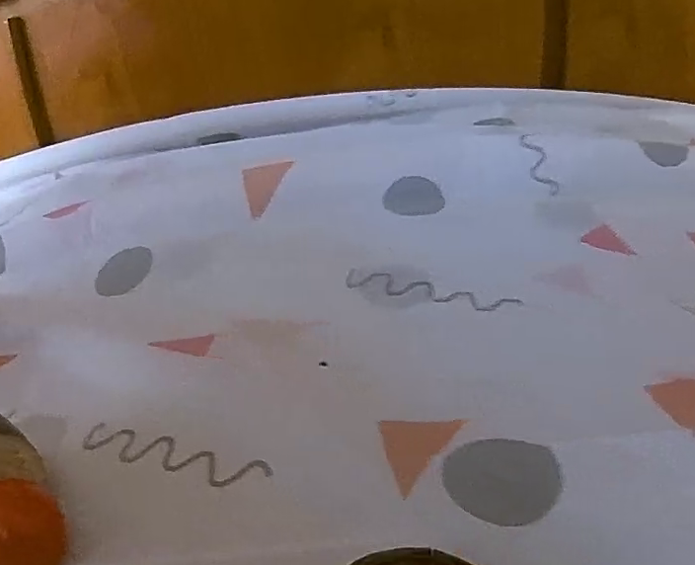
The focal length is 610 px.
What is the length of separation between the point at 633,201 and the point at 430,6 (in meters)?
0.211

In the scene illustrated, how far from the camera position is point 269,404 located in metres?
0.185

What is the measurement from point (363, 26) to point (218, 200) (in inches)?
7.67

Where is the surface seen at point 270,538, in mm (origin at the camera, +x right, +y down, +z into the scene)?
(-20, 62, 139)

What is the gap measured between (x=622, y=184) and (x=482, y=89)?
0.522 ft

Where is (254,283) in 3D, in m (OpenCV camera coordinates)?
(-0.038, 0.000, 0.251)

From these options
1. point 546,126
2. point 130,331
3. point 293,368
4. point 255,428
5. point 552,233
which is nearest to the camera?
point 255,428

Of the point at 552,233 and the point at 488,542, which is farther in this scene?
the point at 552,233

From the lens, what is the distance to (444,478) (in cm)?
15.0

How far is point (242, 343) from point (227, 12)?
292 millimetres

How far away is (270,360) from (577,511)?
0.113 meters

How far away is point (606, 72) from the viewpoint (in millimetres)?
414

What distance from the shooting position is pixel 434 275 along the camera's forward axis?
0.242m

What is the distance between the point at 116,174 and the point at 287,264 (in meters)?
0.192

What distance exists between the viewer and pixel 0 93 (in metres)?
0.415

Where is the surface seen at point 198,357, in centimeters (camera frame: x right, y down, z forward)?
(-5.3, 2.5, 21.2)

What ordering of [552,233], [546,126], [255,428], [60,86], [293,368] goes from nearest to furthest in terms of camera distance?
1. [255,428]
2. [293,368]
3. [552,233]
4. [546,126]
5. [60,86]

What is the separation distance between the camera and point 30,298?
272 millimetres

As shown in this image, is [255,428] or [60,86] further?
[60,86]

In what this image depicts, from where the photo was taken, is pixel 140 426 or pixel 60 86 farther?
pixel 60 86

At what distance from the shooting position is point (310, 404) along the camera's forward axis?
183mm

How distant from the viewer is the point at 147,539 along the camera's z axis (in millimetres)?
143

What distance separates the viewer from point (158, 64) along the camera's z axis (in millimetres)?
418
